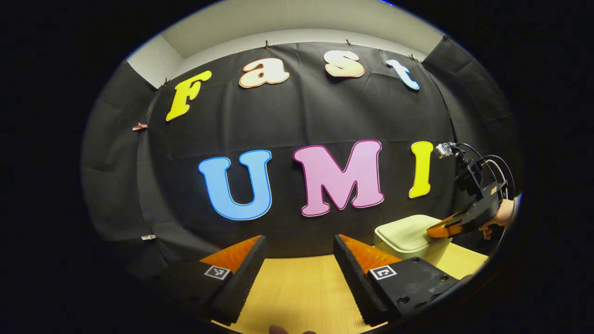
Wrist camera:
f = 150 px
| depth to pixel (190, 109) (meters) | 0.54 |
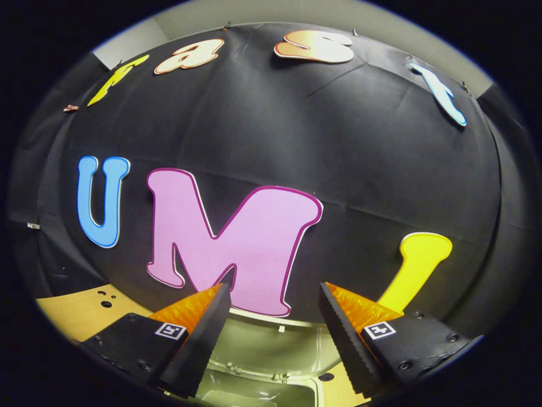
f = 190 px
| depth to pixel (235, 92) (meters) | 0.29 |
